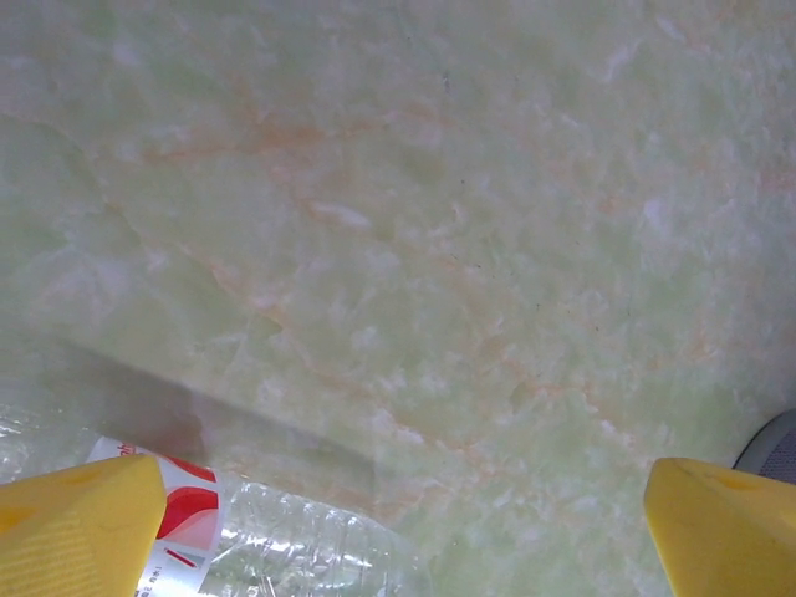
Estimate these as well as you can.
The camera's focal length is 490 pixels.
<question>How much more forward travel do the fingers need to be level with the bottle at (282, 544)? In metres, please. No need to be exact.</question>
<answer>Around 0.08 metres.</answer>
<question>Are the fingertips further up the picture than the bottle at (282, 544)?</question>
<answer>Yes.</answer>
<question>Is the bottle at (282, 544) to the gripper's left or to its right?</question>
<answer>Left.</answer>
